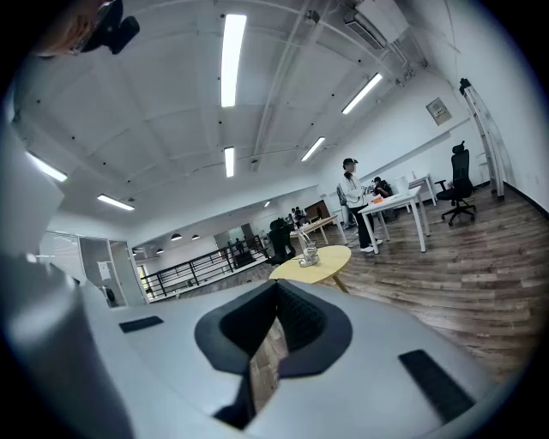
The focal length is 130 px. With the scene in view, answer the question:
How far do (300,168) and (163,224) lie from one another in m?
5.966

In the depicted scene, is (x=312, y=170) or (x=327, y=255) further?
(x=312, y=170)

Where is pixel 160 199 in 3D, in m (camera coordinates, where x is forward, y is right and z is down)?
(3.704, -4.122, -0.622)

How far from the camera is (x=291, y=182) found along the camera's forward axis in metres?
5.437

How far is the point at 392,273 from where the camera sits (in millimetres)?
1180

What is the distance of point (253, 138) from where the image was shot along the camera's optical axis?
3.414 metres

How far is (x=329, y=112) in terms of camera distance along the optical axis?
9.529 ft

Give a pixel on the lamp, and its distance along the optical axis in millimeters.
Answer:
(307, 253), 834 millimeters

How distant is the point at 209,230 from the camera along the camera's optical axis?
16.234ft

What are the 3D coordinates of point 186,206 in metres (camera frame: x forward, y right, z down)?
(4.024, -3.159, -0.372)

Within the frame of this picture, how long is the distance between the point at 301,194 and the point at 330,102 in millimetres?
4090

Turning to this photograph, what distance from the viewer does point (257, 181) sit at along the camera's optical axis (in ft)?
16.457

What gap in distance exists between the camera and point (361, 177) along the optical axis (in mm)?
3938

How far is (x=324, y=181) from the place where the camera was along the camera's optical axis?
5551mm

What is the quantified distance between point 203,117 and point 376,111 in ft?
15.051

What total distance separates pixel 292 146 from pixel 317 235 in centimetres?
372.7

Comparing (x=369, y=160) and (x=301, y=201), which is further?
(x=301, y=201)

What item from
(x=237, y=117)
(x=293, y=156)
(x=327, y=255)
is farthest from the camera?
(x=293, y=156)
